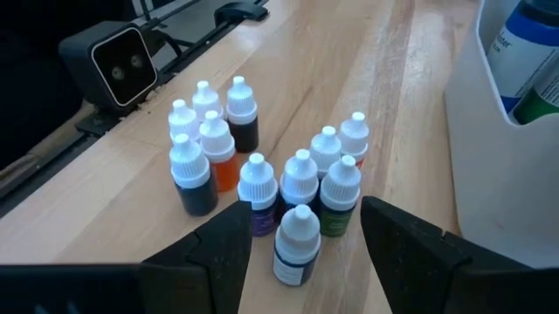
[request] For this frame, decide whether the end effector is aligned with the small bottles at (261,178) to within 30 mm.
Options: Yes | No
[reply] Yes
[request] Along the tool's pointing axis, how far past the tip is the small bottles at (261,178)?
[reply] 10 mm
